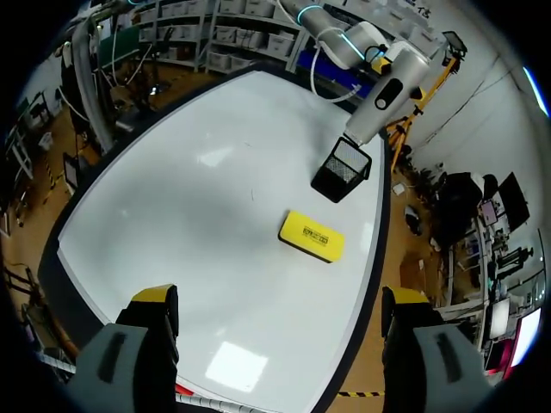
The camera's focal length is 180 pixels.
Is the point at <248, 323> nearer than 10 cm to the camera or not? Reply YES or NO. NO
quick q: the point at <244, 72> under 23 cm from the cam? Reply YES or NO. NO
closer to camera: the point at <193, 271> or the point at <139, 120>? In the depth comparison of the point at <193, 271> and the point at <139, 120>, the closer one is the point at <193, 271>.
Tell me the distance from the viewpoint to the point at <201, 154>. Roughly is fine. The point at <201, 154> is at a depth of 33 cm.
How far is the point at <352, 151> from me, looking through this camera? Roughly is fine. The distance between the lens and the point at <352, 151> is 32 cm.
How far would I have to move to get from the point at <244, 72> to the point at <352, 151> in a straight line? Roughly is fine. The vector from the point at <244, 72> to the point at <352, 151> has a length of 55 cm.
Is the point at <416, 112> more distant from the camera than 280 cm? Reply YES or NO. NO
